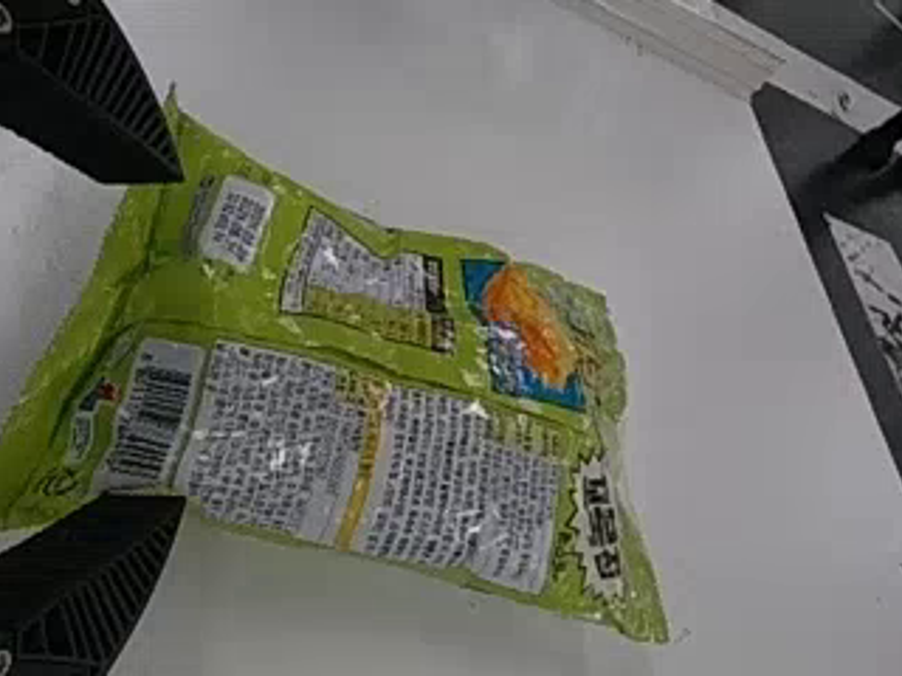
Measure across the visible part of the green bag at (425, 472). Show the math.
True size ≈ 24.0 cm
Endpoints: (73, 306), (654, 581)
Size in pixels = √((654 - 73)² + (581 - 306)²) = 643 px
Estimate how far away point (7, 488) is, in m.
0.178
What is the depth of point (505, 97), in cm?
43.1
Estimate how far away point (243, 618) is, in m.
0.205
